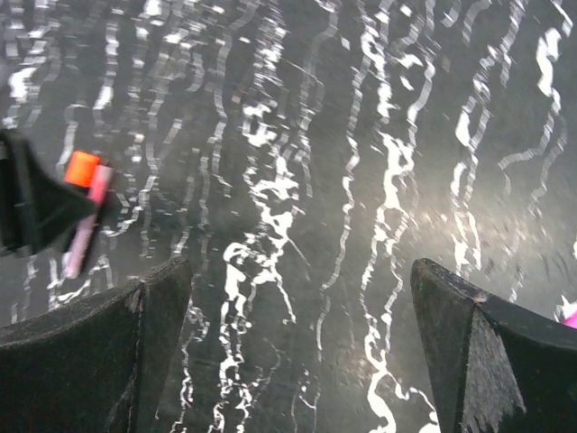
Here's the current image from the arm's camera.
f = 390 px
Question: In this image, is the surface at 280,22 over 600 millimetres away from the camera?
Answer: No

Question: Let me check the distance from the surface at 572,217 to the surface at 94,203. Give it in millimeters. Write numbers in words.
Answer: Four hundred nineteen millimetres

Question: How far off is the surface at 562,402 from whoever took this picture (millimeters)? Write numbers in words.
Answer: Fifty-six millimetres

